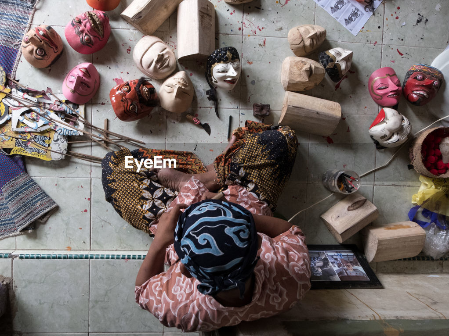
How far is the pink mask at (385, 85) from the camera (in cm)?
238.7
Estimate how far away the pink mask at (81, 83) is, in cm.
223.0
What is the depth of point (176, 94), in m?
2.199
